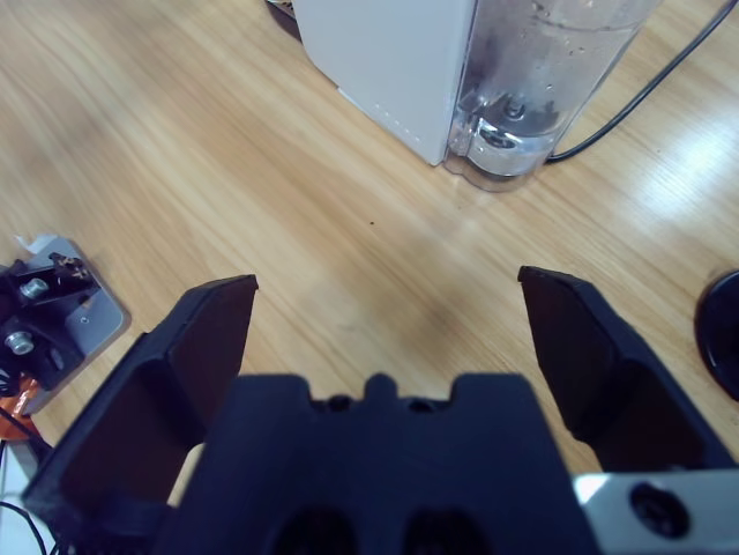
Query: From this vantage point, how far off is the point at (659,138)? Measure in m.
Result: 0.298
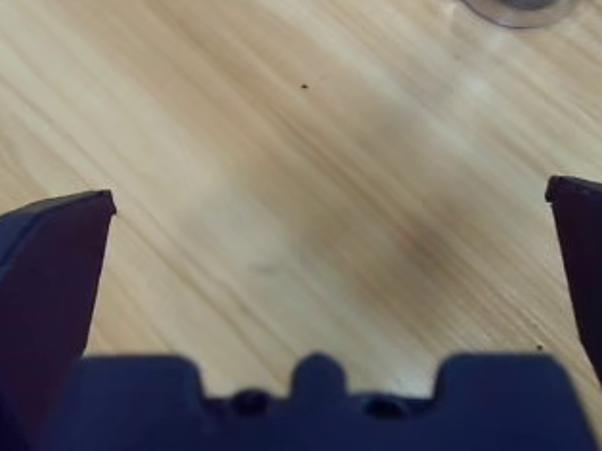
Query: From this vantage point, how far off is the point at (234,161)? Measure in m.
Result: 0.272
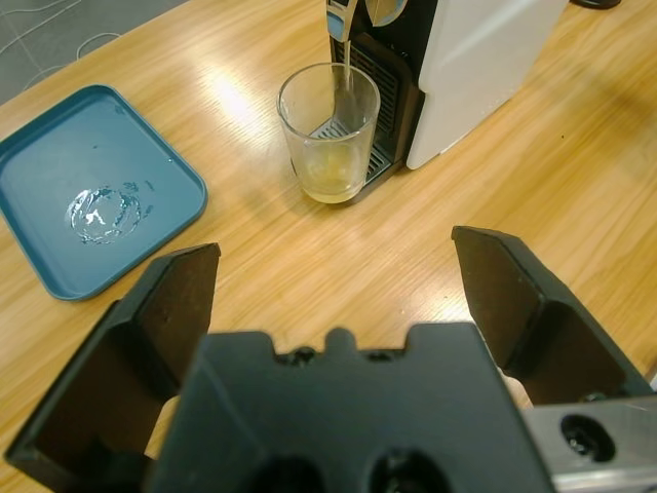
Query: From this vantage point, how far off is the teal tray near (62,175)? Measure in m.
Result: 0.320
